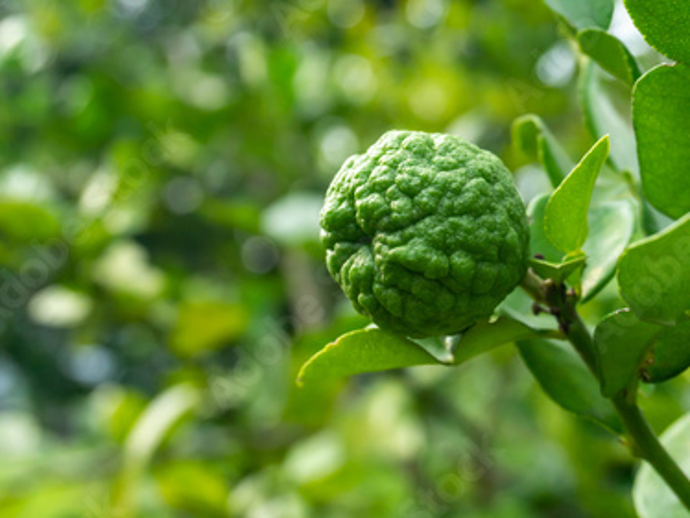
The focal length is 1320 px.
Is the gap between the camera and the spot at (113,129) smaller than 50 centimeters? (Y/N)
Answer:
N
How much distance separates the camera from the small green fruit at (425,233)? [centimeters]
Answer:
Close to 30.1 centimeters.
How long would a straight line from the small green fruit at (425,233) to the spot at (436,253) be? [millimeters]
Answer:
approx 6 millimeters
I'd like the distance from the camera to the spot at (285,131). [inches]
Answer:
Roughly 30.8 inches from the viewpoint.
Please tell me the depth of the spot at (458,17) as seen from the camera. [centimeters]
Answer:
About 83.3 centimeters from the camera.
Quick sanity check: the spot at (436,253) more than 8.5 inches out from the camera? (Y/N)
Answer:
Y
